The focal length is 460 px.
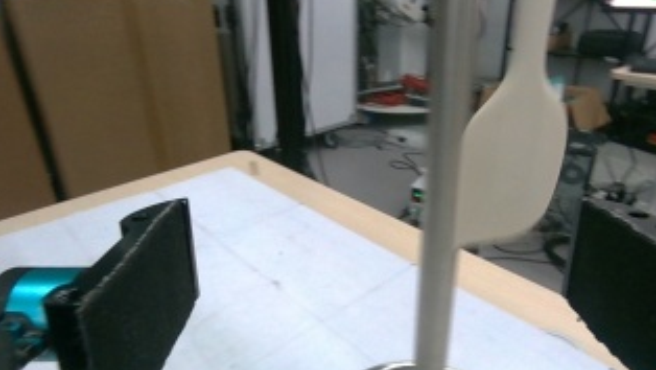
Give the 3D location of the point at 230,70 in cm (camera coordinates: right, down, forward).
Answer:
(-44.3, -52.4, 210.5)

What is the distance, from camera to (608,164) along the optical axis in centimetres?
223.8

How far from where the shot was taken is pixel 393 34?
9.805 ft

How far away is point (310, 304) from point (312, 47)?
7.209ft

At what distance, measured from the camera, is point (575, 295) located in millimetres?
93

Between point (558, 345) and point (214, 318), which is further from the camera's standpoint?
point (214, 318)

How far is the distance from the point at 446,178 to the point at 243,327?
0.891 ft

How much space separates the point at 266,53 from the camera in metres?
1.55

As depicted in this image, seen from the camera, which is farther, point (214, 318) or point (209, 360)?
point (214, 318)

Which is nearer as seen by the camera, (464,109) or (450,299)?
(464,109)

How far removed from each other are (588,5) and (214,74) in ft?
7.21

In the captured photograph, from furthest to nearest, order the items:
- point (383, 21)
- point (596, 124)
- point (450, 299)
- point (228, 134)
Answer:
point (383, 21), point (596, 124), point (228, 134), point (450, 299)

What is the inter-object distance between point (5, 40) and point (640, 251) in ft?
6.56

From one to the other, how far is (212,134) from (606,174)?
1853 mm

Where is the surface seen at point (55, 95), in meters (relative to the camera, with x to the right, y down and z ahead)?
(-0.993, -0.326, 1.668)

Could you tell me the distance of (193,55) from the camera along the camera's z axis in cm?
196.4

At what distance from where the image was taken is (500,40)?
10.015 feet

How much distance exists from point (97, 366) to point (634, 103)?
117.73 inches

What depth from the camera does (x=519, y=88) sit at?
18.4 centimetres

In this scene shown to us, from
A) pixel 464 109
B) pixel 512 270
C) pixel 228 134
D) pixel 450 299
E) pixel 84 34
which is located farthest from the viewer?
pixel 228 134

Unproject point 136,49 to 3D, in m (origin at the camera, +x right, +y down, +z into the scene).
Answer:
(-0.752, -0.534, 1.811)

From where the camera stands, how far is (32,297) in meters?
0.07

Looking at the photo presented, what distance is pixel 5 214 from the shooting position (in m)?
1.72
